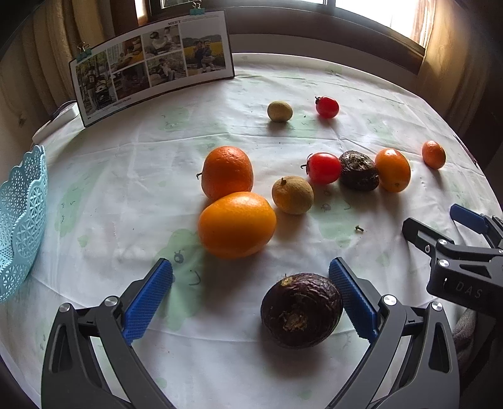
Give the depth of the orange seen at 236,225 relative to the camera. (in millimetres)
Depth: 94 mm.
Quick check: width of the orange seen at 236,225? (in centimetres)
Roughly 4.1 cm.
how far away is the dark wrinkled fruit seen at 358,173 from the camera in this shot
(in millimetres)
The dark wrinkled fruit seen at 358,173 sits about 134 mm away.
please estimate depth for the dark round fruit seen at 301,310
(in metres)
Approximately 0.076 m.
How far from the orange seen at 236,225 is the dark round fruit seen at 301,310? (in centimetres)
It comes to 5.1 cm.
